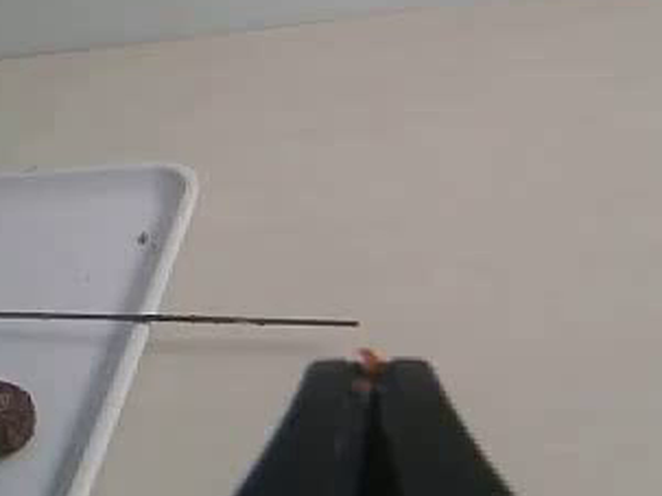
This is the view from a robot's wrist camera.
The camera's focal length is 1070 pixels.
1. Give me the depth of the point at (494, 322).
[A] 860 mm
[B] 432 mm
B
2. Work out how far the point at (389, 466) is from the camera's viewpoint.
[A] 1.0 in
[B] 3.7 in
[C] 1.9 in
B
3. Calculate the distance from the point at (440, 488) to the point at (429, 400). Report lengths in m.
0.017 m
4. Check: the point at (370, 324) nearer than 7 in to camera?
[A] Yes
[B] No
B
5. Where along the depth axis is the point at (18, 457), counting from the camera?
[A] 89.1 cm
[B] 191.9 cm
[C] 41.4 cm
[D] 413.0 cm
C
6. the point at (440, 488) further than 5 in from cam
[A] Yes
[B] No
B
